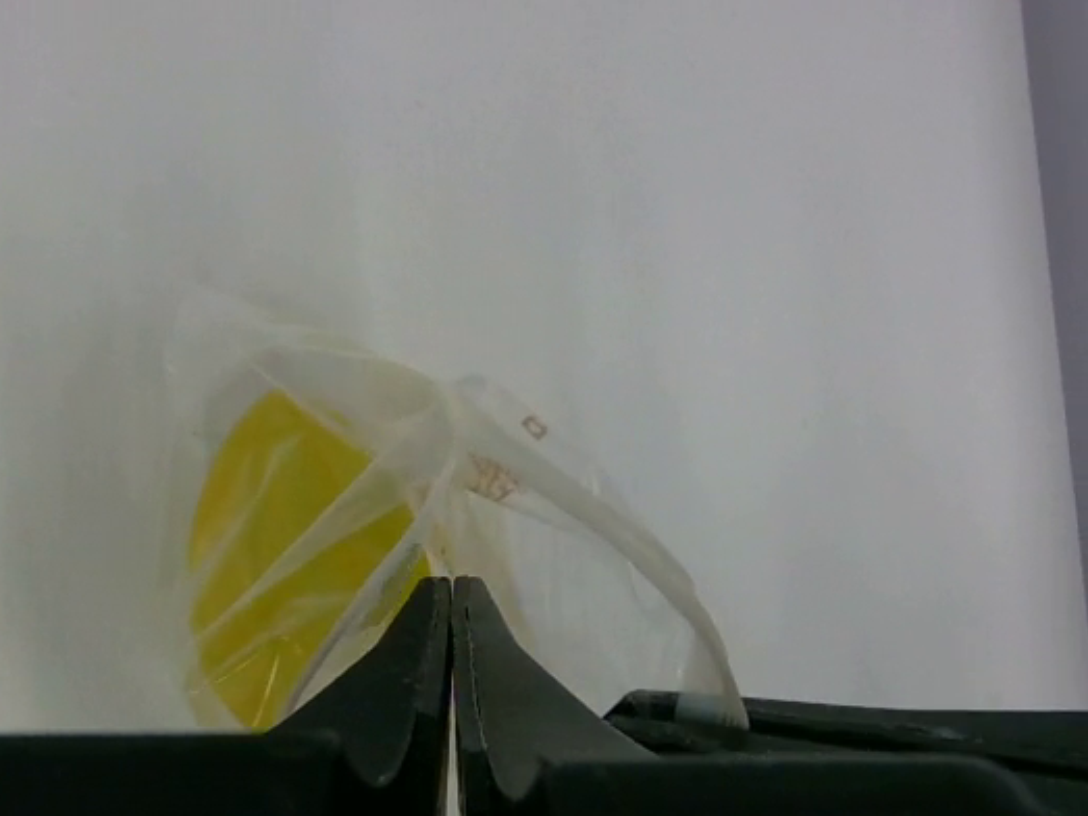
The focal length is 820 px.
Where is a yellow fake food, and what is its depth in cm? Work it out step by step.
Position in the image: (279, 567)
Edge pixels: (193, 670), (346, 439)
Span in the image = sqrt((346 - 193)**2 + (670 - 439)**2) = 277 px
Actual span ~ 7.8 cm
Distance = focal length * actual span / span in the image = 820 * 7.8 / 277 = 23.1 cm
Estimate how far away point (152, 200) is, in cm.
23.4
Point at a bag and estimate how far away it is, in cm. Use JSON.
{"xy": [340, 477], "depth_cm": 23.4}
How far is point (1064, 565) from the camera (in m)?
0.458
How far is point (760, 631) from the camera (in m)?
0.338
